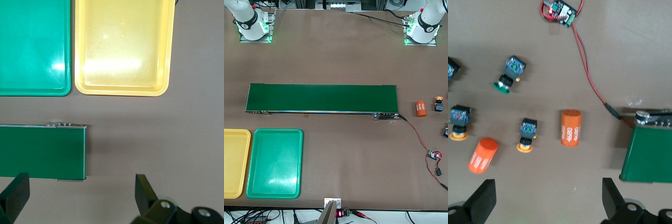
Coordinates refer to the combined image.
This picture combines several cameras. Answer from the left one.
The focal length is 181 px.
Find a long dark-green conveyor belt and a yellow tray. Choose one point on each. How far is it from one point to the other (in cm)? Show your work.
Long dark-green conveyor belt: pixel (15, 149), depth ~ 50.4 cm
Yellow tray: pixel (125, 46), depth ~ 52.0 cm
Gap across the image ~ 42.7 cm
Depth gap = 52.0 - 50.4 = 1.6 cm
Total distance = sqrt(gap across the image**2 + depth gap**2) = sqrt(42.7**2 + 1.6**2) = 42.7 cm
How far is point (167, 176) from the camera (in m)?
0.571
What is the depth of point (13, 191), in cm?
12.2
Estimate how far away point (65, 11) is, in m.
0.502
